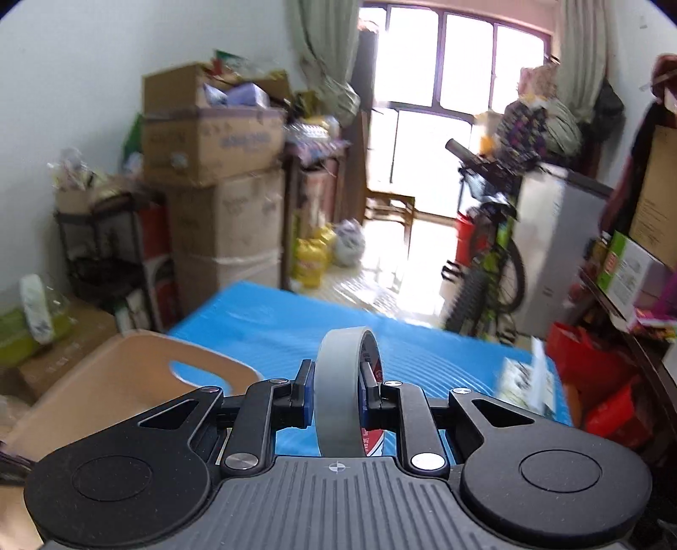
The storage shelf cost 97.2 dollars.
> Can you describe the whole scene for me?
A black and grey gripper is in front of a blue-covered table in a cluttered room. Stacked cardboard boxes stand on the left, with a bicycle and more household items on the right. A tall, bright window with curtains is at the back.
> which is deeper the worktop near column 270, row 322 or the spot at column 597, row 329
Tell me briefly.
The spot at column 597, row 329 is deeper.
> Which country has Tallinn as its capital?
Estonia
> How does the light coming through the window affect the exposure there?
It looks overexposed
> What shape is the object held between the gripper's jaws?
It is round and ring-shaped, like a roll of tape seen nearly edge-on.
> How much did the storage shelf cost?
The storage shelf cost 97.2 dollars.
